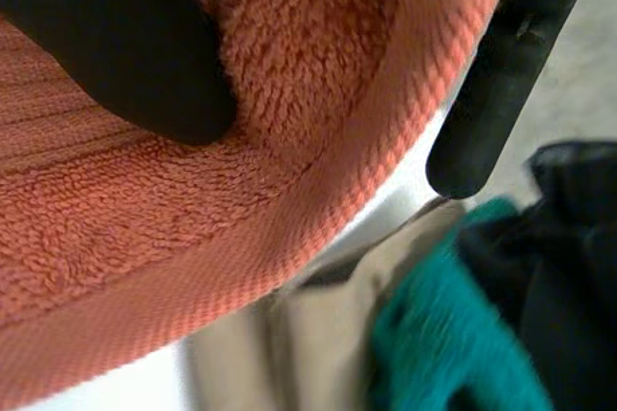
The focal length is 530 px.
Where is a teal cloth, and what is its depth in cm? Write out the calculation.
Pixel: (439, 318)
Endpoints: (374, 387), (526, 355)
Span in the image = sqrt((526 - 374)^2 + (387 - 355)^2) = 155 px
True span: about 5.1 cm
Depth = focal length * true span / span in the image = 530 * 5.1 / 155 = 17.4 cm
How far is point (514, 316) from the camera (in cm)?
17.6
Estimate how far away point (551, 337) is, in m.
0.161
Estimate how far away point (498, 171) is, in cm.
57.7
